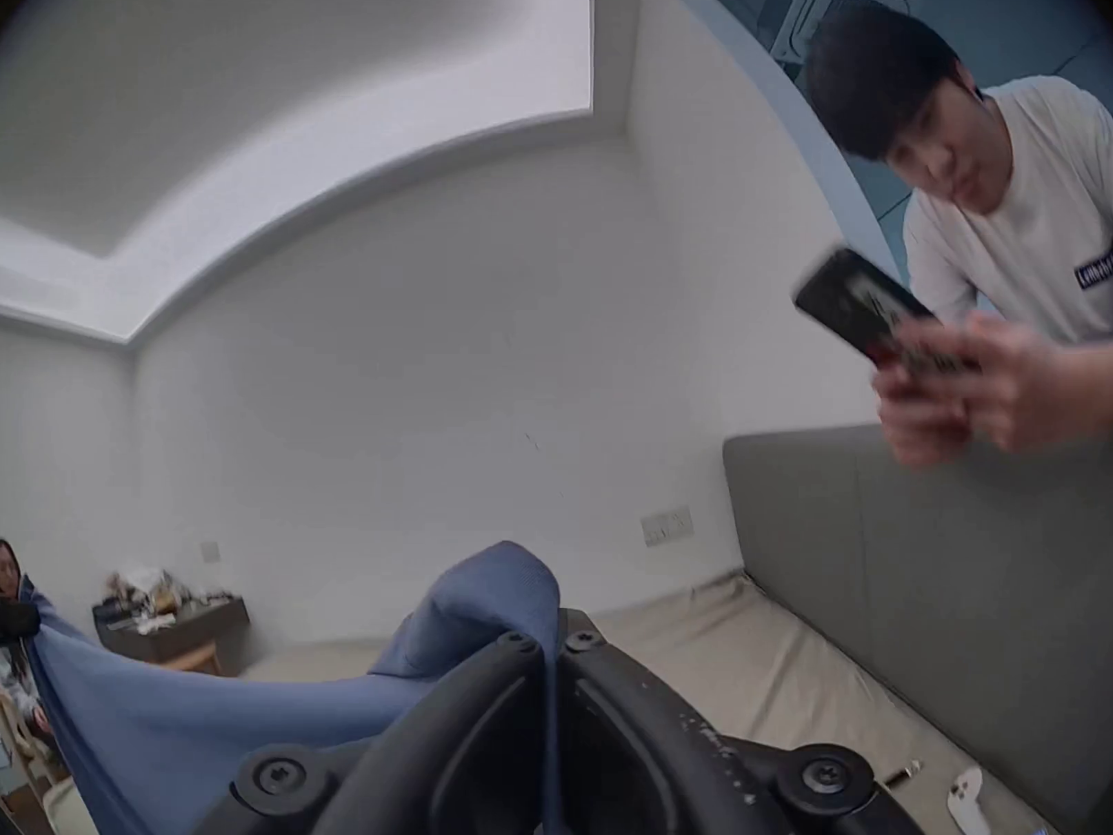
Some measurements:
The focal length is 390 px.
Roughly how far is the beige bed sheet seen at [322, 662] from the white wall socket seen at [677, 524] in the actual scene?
~146.9 centimetres.
